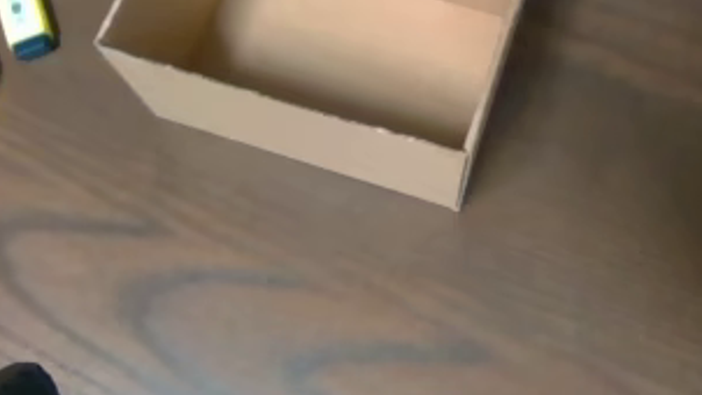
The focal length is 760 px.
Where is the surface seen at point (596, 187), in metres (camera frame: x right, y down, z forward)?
(0.144, -0.006, 0.432)

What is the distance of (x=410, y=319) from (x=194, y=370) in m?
0.12

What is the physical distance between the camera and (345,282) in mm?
430

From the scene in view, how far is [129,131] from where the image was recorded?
18.31 inches

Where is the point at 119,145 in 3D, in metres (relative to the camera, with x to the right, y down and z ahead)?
(-0.137, -0.032, 0.463)

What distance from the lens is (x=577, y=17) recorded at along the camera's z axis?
46.1 centimetres

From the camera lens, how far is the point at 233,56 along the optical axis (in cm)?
47.2

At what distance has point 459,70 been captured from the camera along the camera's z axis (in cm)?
45.7

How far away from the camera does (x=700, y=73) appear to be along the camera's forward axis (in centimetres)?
44.4

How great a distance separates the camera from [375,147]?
371 mm

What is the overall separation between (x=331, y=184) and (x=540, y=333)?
14.5cm

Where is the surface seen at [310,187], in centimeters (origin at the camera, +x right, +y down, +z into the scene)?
(-2.3, -0.7, 44.6)

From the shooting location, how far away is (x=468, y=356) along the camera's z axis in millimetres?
413

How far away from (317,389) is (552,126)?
0.20 m

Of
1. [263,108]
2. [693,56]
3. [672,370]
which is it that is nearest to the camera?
[263,108]

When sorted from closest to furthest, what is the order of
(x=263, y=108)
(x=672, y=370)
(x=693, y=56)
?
(x=263, y=108) → (x=672, y=370) → (x=693, y=56)

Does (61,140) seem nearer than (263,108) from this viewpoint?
No

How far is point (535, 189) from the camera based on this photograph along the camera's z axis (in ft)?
1.43

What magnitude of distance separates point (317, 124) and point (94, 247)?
0.16 metres

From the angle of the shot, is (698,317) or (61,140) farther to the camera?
(61,140)

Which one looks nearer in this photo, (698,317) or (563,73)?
(698,317)

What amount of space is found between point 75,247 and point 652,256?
12.95 inches

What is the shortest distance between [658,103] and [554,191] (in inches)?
3.43
